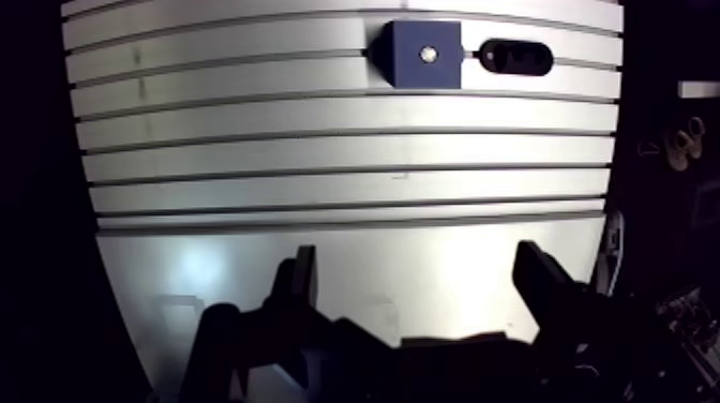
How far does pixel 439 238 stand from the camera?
0.56 metres

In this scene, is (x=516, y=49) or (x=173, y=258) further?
(x=173, y=258)

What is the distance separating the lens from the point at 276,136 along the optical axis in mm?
518

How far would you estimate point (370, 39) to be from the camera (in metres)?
0.47

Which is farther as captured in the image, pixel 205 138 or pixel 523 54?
pixel 205 138

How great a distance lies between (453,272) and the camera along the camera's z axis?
58.4 cm

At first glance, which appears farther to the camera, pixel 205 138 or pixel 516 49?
pixel 205 138

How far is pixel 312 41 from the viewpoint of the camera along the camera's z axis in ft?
1.53

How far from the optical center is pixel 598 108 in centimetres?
49.9

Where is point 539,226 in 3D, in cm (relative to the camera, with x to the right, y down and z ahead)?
(28.8, 3.1, 56.0)

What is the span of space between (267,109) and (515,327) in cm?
52.0

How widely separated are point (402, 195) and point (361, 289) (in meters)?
0.15

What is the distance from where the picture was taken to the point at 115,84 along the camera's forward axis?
0.48 m

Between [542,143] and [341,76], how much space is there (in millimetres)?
290

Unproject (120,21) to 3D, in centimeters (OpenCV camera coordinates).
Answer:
(-29.5, -24.2, 44.4)

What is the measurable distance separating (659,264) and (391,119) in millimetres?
2119

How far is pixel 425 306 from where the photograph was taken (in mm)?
605

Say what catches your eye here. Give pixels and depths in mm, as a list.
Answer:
- desk [320, 150]: 522 mm
- blue block [407, 71]: 416 mm
